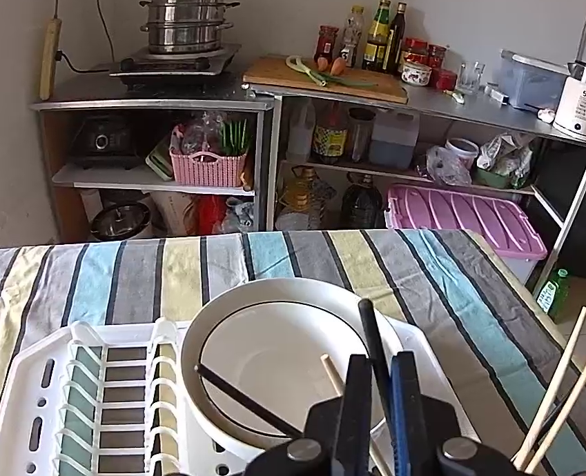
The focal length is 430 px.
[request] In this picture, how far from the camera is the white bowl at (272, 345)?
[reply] About 12.1 in from the camera.
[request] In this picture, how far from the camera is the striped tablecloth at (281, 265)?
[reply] About 18.8 in from the camera.
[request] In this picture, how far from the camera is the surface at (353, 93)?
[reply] About 41.0 in from the camera.
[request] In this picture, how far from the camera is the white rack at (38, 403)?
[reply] About 11.7 in from the camera.
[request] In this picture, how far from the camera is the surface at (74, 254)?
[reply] About 18.4 in from the camera.
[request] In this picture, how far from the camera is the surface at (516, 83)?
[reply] About 47.9 in from the camera.
